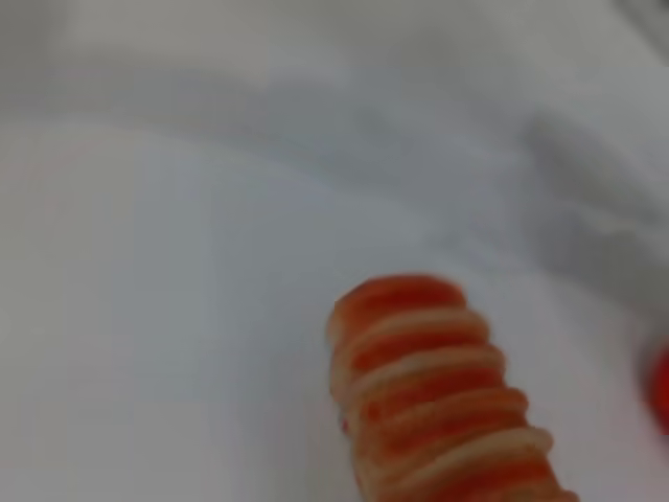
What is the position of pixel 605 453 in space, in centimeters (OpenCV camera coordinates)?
(9.8, 7.5, 23.8)

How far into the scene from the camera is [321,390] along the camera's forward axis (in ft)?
0.739

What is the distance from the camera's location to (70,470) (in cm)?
18.9

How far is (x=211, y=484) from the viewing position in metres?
0.197

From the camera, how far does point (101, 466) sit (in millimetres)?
192

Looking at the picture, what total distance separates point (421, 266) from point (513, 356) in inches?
2.11

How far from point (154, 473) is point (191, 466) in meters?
0.011

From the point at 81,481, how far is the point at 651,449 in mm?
203

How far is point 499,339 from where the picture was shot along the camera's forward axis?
0.260 metres

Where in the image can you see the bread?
(439, 409)

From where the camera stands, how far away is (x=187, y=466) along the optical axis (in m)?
0.198

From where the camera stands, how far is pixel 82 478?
189 mm

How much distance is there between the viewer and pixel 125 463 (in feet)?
0.638

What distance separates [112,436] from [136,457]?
1.0 centimetres

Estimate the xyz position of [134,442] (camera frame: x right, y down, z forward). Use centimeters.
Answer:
(-6.5, 5.9, 19.9)
